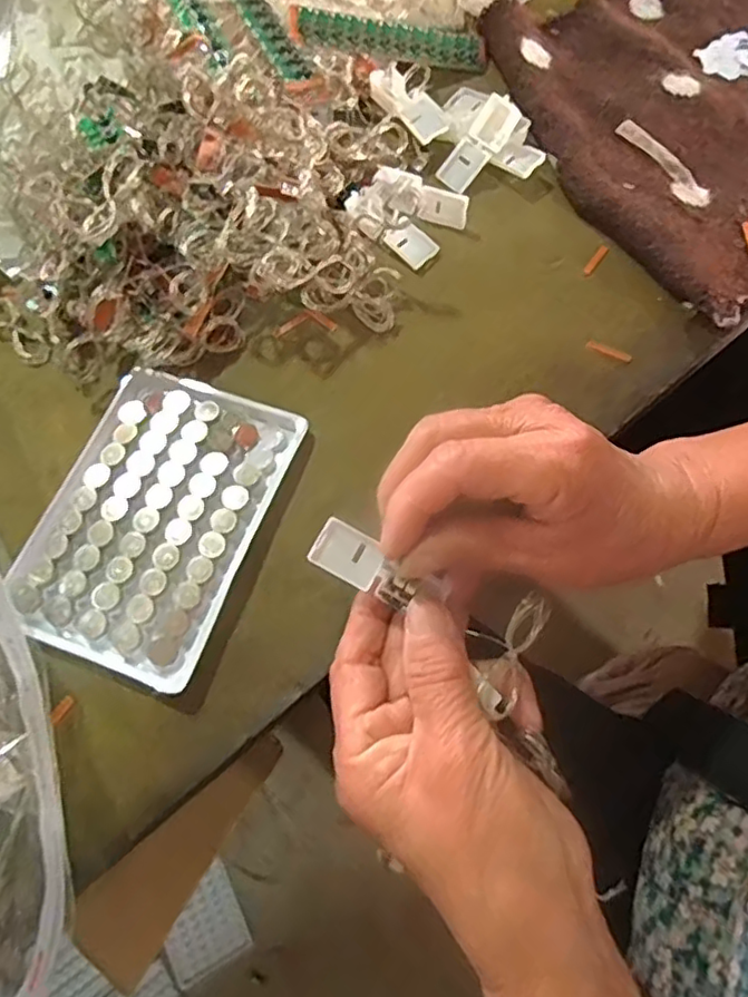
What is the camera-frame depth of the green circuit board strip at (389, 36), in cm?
41.3
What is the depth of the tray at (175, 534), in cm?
29.9
